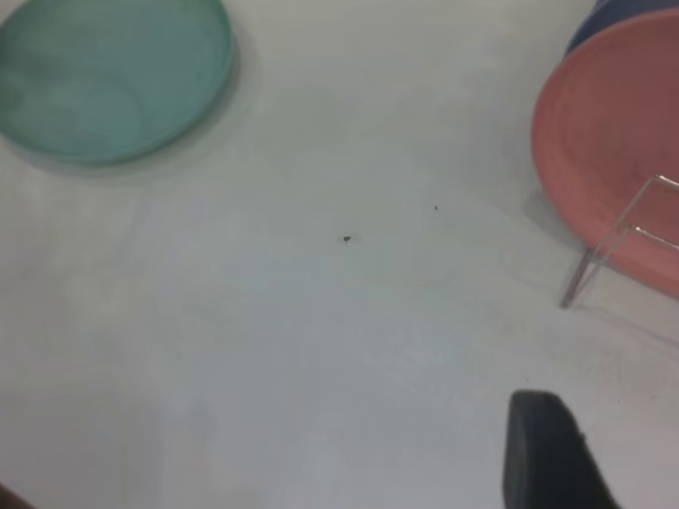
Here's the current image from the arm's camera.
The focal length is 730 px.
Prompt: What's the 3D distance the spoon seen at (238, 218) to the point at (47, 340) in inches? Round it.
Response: The camera can't see the spoon from here.

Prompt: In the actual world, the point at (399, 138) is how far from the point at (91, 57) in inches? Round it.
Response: 11 inches

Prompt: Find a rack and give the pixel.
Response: (672, 245)

